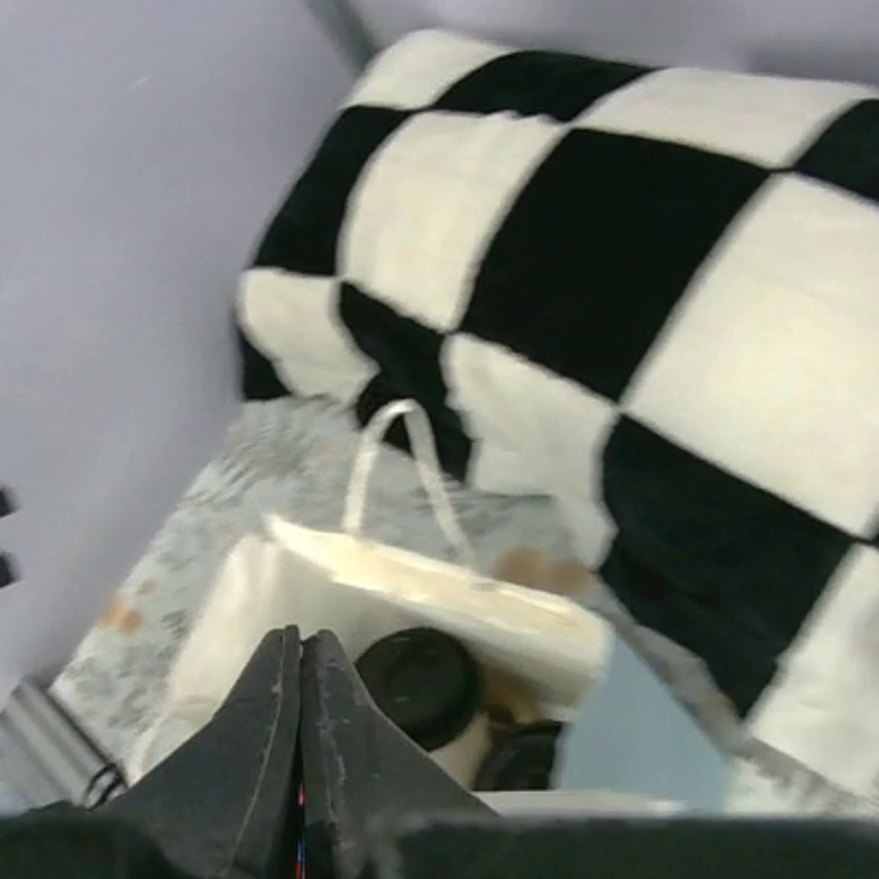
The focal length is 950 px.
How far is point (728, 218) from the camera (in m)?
0.539
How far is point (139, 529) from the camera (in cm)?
102.9
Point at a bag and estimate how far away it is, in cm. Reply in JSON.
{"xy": [316, 579], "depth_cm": 56.8}
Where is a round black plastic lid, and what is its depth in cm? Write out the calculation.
Position in the image: (419, 671)
Edge pixels: (383, 639), (469, 724)
Apparent size = sqrt((469 - 383)^2 + (724 - 639)^2) = 121 px
Physical size: about 7.6 cm
Depth = focal length * physical size / apparent size = 950 * 7.6 / 121 = 59.7 cm
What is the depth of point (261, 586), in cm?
54.2
